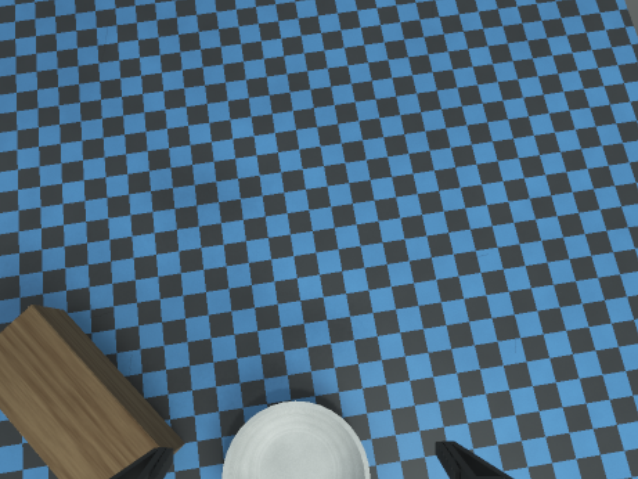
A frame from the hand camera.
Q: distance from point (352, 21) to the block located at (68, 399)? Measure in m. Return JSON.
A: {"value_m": 0.333}
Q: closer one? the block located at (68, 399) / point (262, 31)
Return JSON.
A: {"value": "block located at (68, 399)"}
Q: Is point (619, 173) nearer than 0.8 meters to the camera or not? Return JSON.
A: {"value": true}
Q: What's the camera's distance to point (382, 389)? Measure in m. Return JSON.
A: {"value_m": 0.288}
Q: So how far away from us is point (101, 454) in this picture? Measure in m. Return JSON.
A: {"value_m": 0.240}
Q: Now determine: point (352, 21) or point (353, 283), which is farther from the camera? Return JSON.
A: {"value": "point (352, 21)"}
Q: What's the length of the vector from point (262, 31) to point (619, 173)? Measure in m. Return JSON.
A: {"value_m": 0.289}
